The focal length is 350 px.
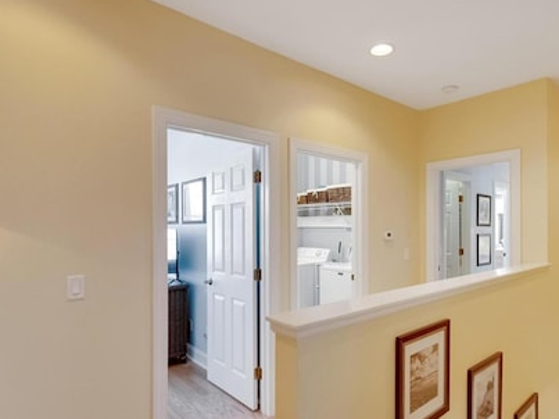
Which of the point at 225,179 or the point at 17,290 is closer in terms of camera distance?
the point at 17,290

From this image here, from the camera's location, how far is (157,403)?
79.8 inches

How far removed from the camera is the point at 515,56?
2.59m

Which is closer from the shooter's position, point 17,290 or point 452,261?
point 17,290

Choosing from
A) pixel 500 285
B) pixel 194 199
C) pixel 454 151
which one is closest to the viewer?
pixel 500 285

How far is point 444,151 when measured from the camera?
364 cm

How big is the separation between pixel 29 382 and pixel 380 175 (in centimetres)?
300

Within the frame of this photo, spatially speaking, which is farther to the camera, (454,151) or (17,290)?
(454,151)

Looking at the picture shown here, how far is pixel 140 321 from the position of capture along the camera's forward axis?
201 cm

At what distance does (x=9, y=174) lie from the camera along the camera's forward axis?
1.69 m

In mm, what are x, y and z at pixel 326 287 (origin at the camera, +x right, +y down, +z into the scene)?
(557, 914, 4048)

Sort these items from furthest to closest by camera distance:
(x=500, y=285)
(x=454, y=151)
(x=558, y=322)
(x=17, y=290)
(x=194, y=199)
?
(x=194, y=199) > (x=454, y=151) > (x=558, y=322) > (x=500, y=285) > (x=17, y=290)

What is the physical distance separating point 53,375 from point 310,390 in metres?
1.41

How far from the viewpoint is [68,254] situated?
1817mm

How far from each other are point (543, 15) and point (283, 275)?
2.34 metres

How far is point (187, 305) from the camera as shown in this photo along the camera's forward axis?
13.4ft

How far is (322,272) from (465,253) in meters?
2.19

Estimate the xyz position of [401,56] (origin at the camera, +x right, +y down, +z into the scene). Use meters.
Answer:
(0.93, -1.15, 2.67)

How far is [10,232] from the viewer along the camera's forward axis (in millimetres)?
1682

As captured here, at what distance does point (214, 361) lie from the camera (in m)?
3.24

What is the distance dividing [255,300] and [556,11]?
2.70m

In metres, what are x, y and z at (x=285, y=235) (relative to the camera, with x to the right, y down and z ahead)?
(0.05, 0.20, 2.69)

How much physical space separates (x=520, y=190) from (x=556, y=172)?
37 cm
